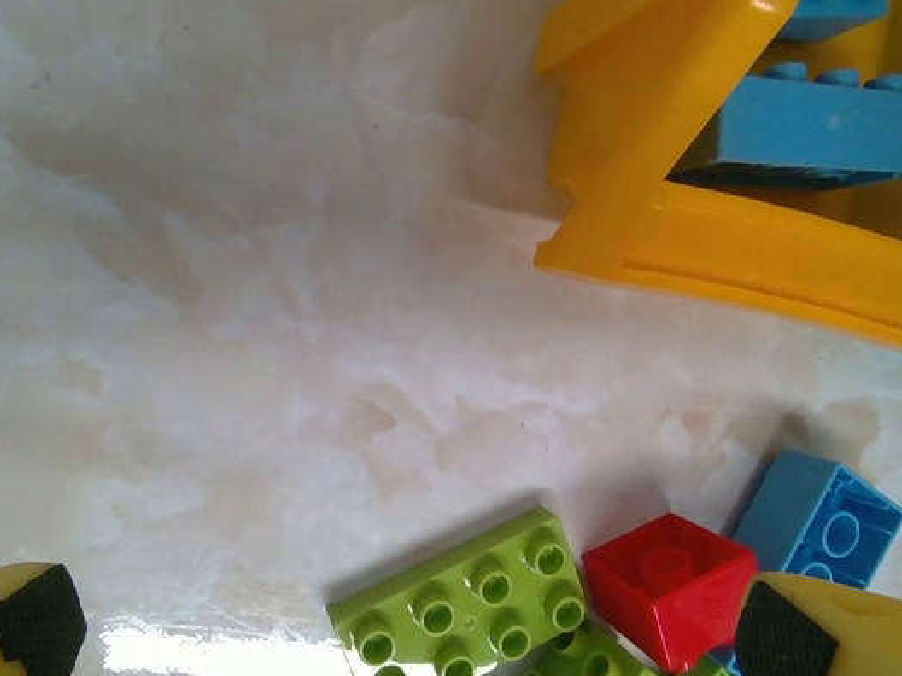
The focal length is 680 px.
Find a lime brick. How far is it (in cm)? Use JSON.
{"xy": [463, 608], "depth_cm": 16.8}
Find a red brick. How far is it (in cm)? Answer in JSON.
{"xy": [668, 588], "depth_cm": 16.2}
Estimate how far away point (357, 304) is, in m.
0.16
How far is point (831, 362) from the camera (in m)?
0.21
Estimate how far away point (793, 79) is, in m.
0.15
